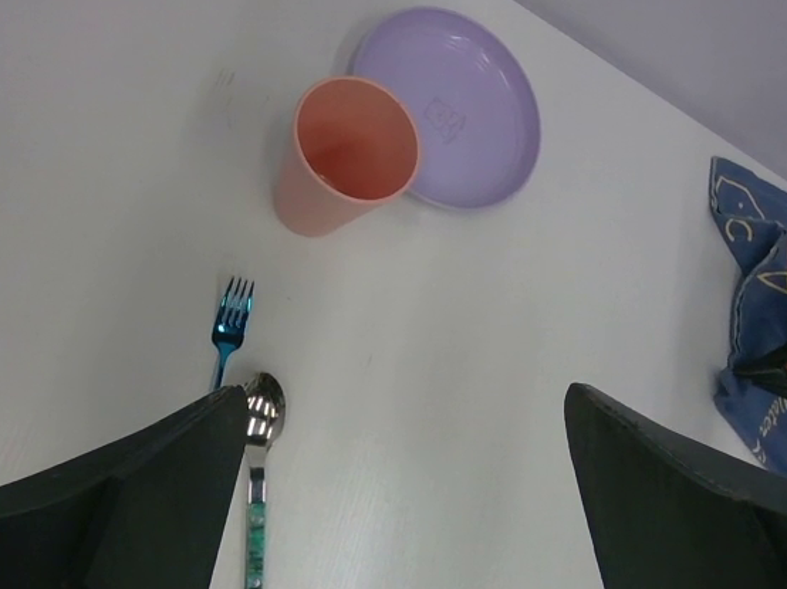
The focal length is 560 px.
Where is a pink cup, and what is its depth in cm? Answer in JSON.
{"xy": [351, 161], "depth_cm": 44.6}
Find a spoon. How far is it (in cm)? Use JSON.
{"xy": [266, 392], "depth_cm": 41.2}
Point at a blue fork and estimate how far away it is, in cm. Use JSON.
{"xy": [230, 321], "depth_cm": 42.9}
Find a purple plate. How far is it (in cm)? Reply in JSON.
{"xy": [465, 87], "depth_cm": 55.2}
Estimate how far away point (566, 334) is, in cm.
56.3
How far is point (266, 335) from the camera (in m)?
0.443
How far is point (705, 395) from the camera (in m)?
0.634
